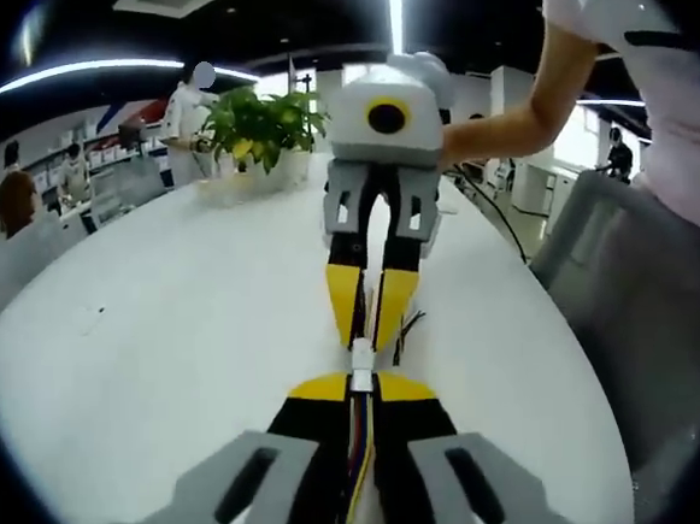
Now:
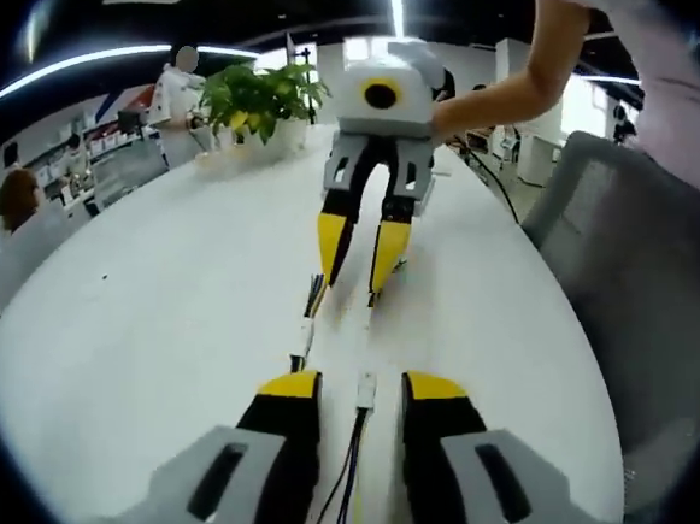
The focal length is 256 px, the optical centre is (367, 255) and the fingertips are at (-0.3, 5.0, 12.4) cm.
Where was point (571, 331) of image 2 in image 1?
[577, 364]
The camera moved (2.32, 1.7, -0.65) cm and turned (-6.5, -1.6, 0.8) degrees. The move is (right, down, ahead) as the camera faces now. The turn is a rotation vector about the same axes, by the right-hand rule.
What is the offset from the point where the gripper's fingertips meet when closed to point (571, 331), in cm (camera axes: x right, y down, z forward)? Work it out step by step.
Same point in image 1: (577, 364)
Lens distortion: too large to triangulate
Depth ≈ 16.3 cm
Right of the camera ≈ 18.0 cm
Down from the camera ≈ 6.8 cm
From the fingertips = (right, down, depth) - fingertips = (18.0, 6.8, 16.3) - (-0.3, 5.0, 12.4) = (18.3, 1.8, 3.9) cm
Would closing now pinch that exact spot? no
